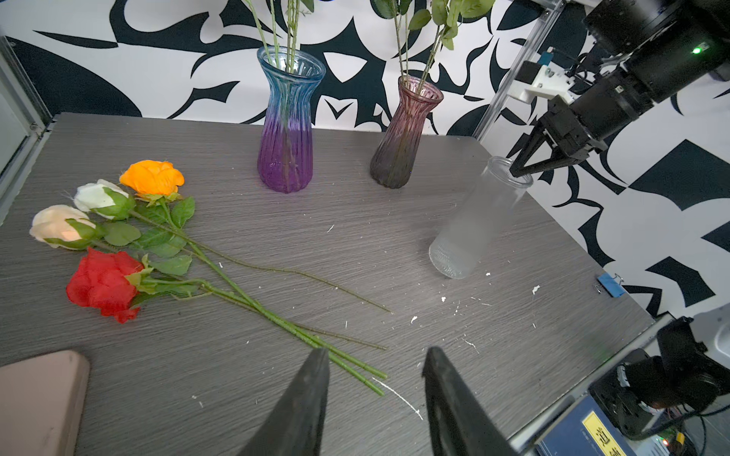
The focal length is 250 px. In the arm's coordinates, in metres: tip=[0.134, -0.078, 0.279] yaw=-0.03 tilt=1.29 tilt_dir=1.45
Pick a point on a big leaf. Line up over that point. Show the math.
Big leaf: at (183, 209)
Where the gripper would land: (302, 455)
Gap right in the image ≈ -0.239 m
Gap up in the image ≈ 0.268 m
Image right, in the arm's axes = (cos(yaw), sin(yaw)) = (cos(-0.03), sin(-0.03)) = (1.000, -0.030)
Image up, in the arm's axes = (-sin(yaw), cos(yaw)) = (0.030, 1.000)
Move = gap right · image right + gap up · image up = -0.239 · (1.000, -0.030) + 0.268 · (0.030, 1.000) = (-0.231, 0.275) m
Goal = tip + move = (0.134, -0.078) + (-0.231, 0.275) = (-0.097, 0.197) m
Distance to move = √((-0.231)² + 0.275²) = 0.359 m
Lined up to begin with (within 0.02 m)? 0.359 ≥ 0.02, so no
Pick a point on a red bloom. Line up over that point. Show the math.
Red bloom: at (100, 288)
Where the gripper would land: (302, 455)
Gap right in the image ≈ -0.242 m
Gap up in the image ≈ 0.117 m
Image right, in the arm's axes = (cos(yaw), sin(yaw)) = (cos(-0.03), sin(-0.03)) = (1.000, -0.030)
Image up, in the arm's axes = (-sin(yaw), cos(yaw)) = (0.030, 1.000)
Move = gap right · image right + gap up · image up = -0.242 · (1.000, -0.030) + 0.117 · (0.030, 1.000) = (-0.238, 0.124) m
Goal = tip + move = (0.134, -0.078) + (-0.238, 0.124) = (-0.104, 0.046) m
Distance to move = √((-0.238)² + 0.124²) = 0.268 m
Lined up to begin with (within 0.02 m)? 0.268 ≥ 0.02, so no
